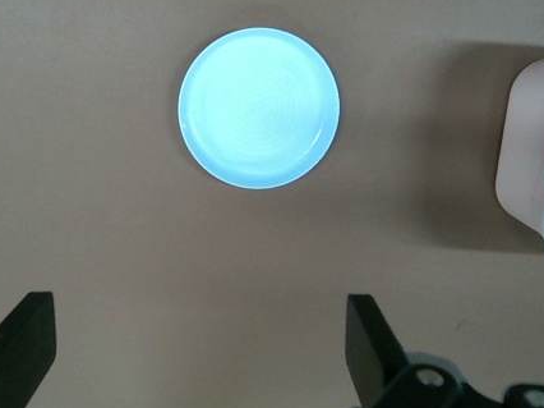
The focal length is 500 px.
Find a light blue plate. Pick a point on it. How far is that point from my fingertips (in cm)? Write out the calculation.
Where the fingertips would meet: at (200, 322), depth ≈ 16.4 cm
Light blue plate: at (259, 104), depth ≈ 58.5 cm
Forward = object depth - fingertip depth = 58.5 - 16.4 = 42.1 cm
Right of the fingertips ≈ 4.4 cm
Down from the fingertips ≈ -9.8 cm
Straight-line distance = √(forward² + right² + down²) = √(42.1² + 4.4² + (-9.8)²) = 43.4 cm
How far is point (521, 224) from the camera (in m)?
0.624
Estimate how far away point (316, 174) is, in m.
0.604
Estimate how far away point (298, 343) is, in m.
0.636
